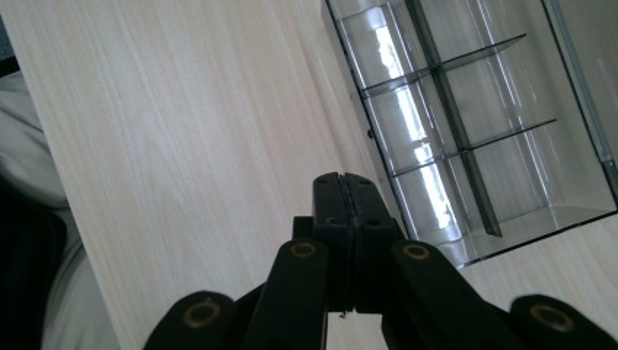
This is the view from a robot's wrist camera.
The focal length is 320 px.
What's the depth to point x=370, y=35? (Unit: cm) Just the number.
23
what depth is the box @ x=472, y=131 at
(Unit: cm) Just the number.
23
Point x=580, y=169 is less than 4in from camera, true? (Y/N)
N
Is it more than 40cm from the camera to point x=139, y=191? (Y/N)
N
